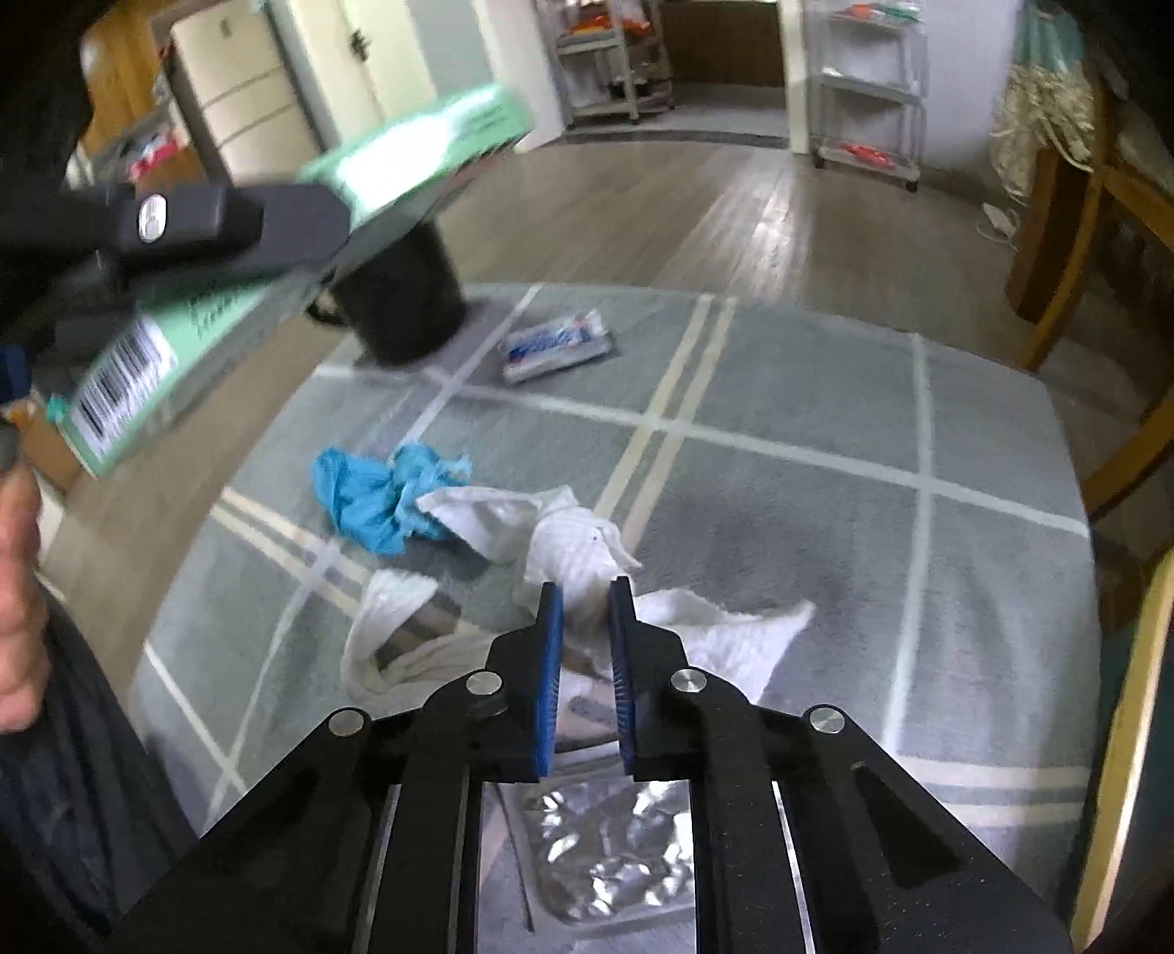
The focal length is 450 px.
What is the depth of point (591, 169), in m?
1.169
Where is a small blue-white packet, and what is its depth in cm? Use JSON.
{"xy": [557, 344], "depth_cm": 23.2}
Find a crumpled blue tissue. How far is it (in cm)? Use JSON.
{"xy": [374, 500], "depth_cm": 17.1}
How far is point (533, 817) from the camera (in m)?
0.116
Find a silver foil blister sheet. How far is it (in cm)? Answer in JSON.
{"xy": [616, 851], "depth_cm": 10.2}
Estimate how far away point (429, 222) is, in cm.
22.5
